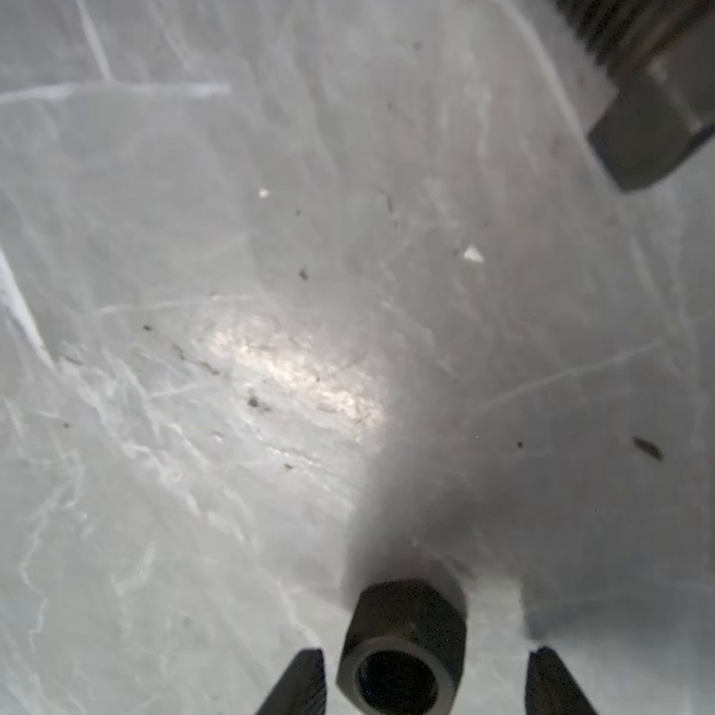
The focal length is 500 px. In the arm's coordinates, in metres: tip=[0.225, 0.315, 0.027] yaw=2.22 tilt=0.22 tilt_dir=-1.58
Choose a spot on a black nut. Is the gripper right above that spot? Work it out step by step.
Black nut: pixel (404, 649)
Where the gripper would land: (420, 676)
Offset right in the picture ≈ -0.003 m
Offset up in the picture ≈ 0.006 m
Picture right, in the arm's axes = (cos(yaw), sin(yaw)) = (cos(2.22), sin(2.22)) = (-0.605, 0.797)
Picture up, in the arm's axes = (-sin(yaw), cos(yaw)) = (-0.797, -0.605)
Move = offset right × picture right + offset up × picture up = -0.003 × (-0.605, 0.797) + 0.006 × (-0.797, -0.605) = (-0.003, -0.006) m
New position = tip + move = (0.225, 0.315) + (-0.003, -0.006) = (0.222, 0.309) m
Distance to move = √((-0.003)² + (-0.006)²) = 0.007 m
Lined up (within 0.02 m)? 0.007 < 0.02, so yes
